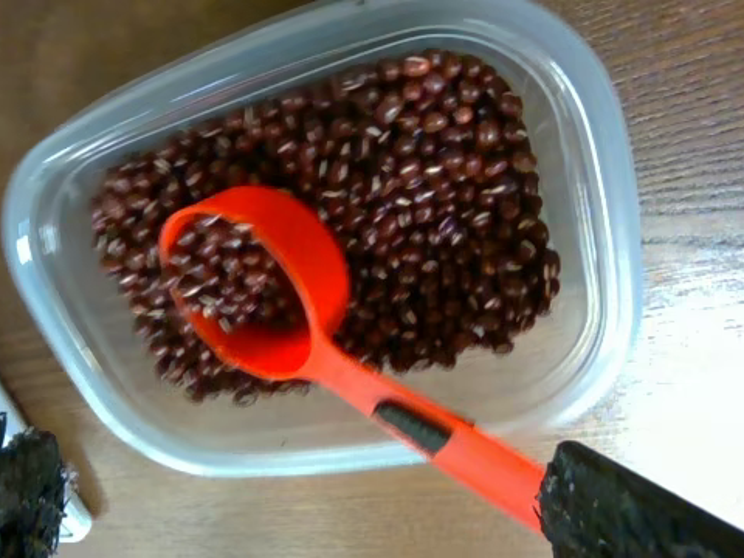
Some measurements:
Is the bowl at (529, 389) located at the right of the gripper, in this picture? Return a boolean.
True
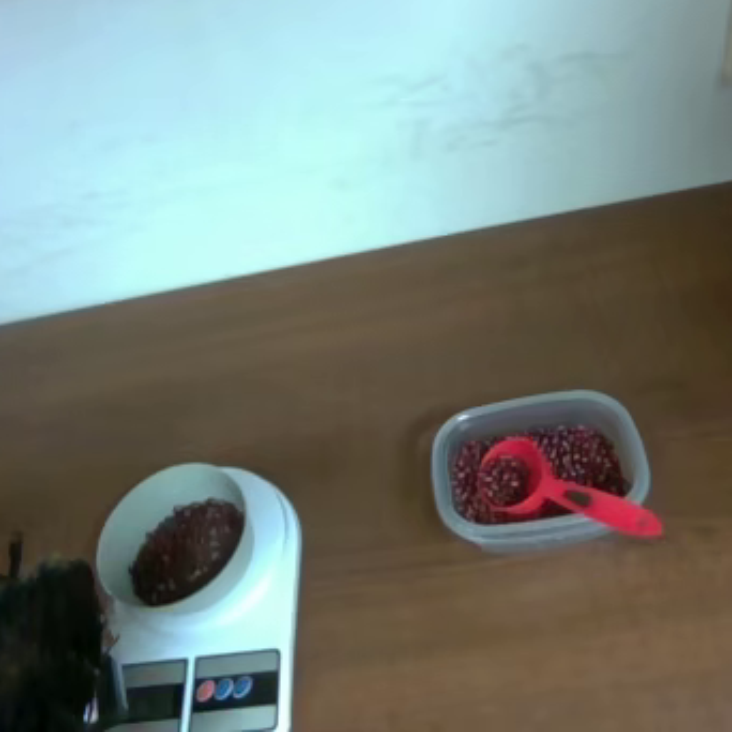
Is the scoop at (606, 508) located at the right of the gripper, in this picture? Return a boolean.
True
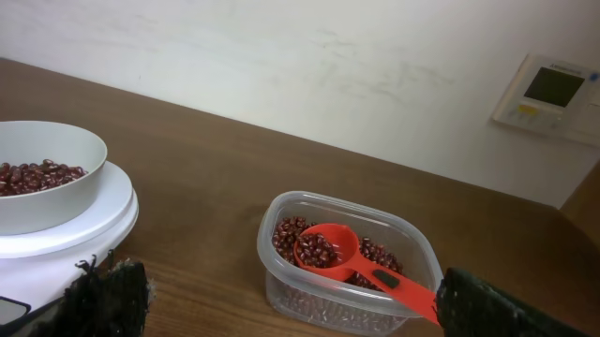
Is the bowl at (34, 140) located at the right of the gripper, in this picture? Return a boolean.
False
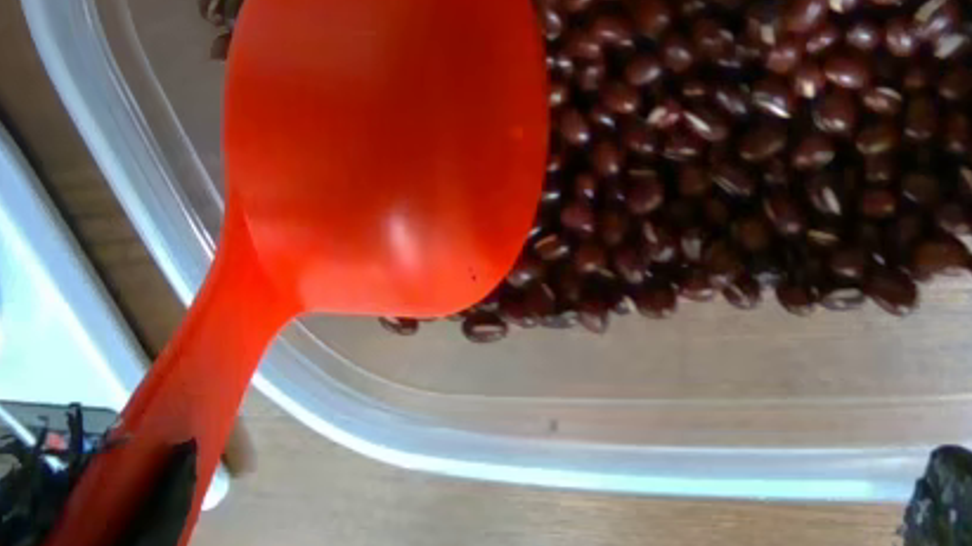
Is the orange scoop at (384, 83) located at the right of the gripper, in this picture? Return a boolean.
False
